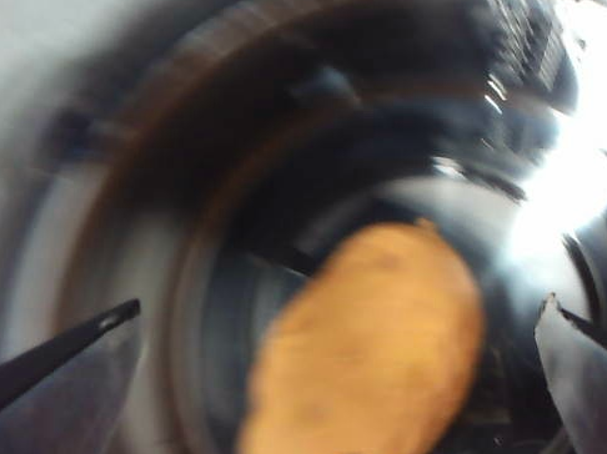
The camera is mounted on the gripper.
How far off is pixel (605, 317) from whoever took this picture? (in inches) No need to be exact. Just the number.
8
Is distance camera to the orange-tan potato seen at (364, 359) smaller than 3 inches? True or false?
false
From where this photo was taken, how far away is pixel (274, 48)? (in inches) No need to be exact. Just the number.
8
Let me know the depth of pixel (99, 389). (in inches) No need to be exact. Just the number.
4
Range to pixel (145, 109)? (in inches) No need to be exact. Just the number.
7
